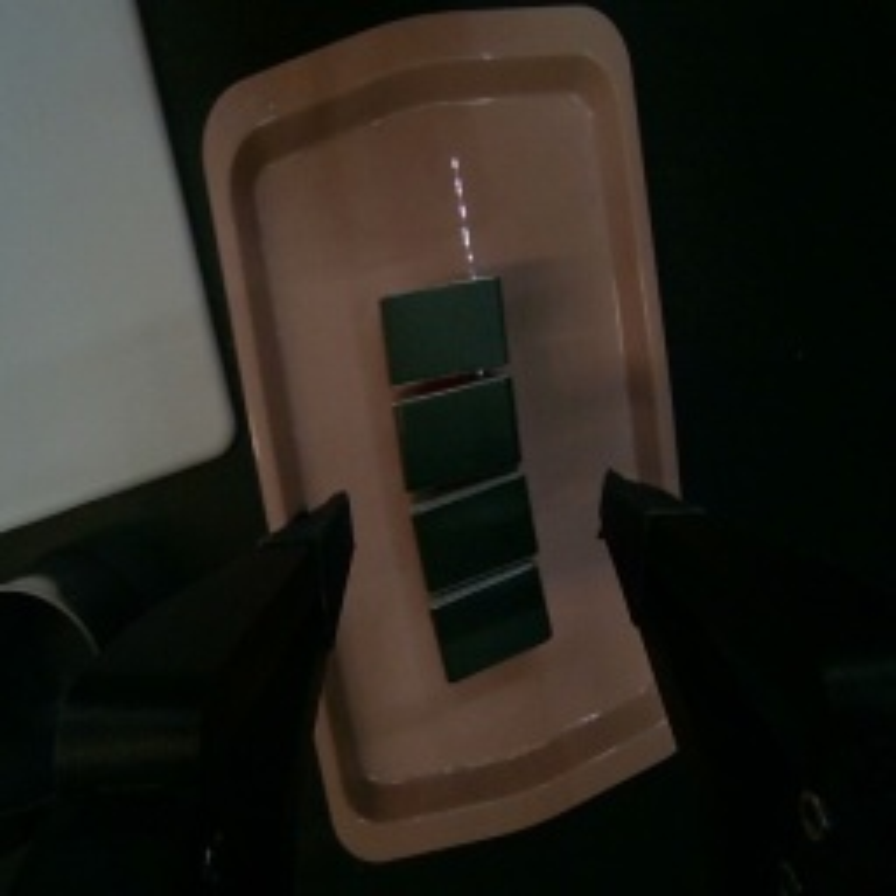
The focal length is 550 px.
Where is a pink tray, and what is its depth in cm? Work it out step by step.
Position in the image: (421, 180)
Opposite edges: (256, 466), (670, 393)
Size in pixels = sqrt((670 - 256)^2 + (466 - 393)^2) = 420 px
Actual size ≈ 15.7 cm
Depth = focal length * actual size / size in pixels = 550 * 15.7 / 420 = 20.6 cm
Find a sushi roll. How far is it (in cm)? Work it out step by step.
Position in the image: (463, 474)
Opposite edges: (400, 449), (516, 426)
Size in pixels = sqrt((516 - 400)^2 + (449 - 426)^2) = 118 px
Actual size ≈ 3.8 cm
Depth = focal length * actual size / size in pixels = 550 * 3.8 / 118 = 17.7 cm
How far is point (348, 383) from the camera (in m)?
0.20
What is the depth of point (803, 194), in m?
0.22
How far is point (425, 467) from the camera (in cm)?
17.4
